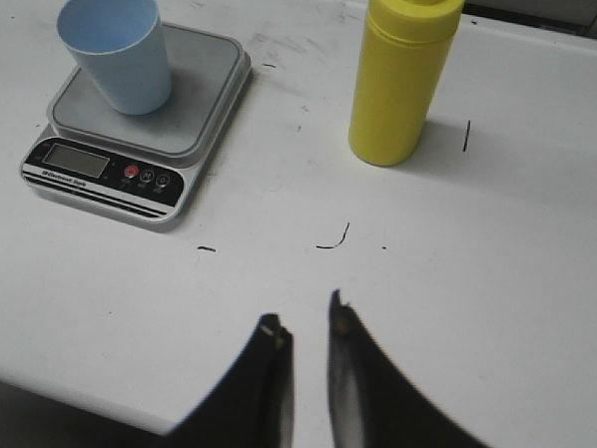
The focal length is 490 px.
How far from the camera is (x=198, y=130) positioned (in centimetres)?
42.3

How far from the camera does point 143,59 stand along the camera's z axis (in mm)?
368

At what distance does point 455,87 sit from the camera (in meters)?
0.494

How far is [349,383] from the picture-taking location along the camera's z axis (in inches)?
3.30

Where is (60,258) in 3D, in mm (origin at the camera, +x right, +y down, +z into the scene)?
(-195, 29, 407)

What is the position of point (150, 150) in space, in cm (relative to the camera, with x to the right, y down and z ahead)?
(-12.5, -6.2, 41.5)

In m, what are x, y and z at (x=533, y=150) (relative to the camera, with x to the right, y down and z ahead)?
(0.219, -0.069, 0.459)

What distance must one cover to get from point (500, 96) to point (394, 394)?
477mm

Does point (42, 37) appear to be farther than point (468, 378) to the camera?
Yes

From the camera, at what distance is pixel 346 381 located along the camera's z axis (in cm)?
8.6

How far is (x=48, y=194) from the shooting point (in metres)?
0.435

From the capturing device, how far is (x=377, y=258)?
0.409 metres

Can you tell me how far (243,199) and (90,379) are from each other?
7.24 inches

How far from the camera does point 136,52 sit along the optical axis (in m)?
0.358

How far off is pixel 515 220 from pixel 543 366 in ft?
0.403

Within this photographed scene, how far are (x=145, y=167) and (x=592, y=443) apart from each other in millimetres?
398

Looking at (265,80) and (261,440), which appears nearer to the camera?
(261,440)

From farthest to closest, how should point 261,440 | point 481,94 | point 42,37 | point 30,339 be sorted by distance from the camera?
point 42,37
point 481,94
point 30,339
point 261,440

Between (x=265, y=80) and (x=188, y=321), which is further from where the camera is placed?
(x=265, y=80)

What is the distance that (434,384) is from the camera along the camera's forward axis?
0.363m

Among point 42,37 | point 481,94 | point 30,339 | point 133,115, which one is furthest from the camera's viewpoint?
point 42,37

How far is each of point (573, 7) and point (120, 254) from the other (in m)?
0.513

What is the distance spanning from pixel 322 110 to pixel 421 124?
10.8 centimetres
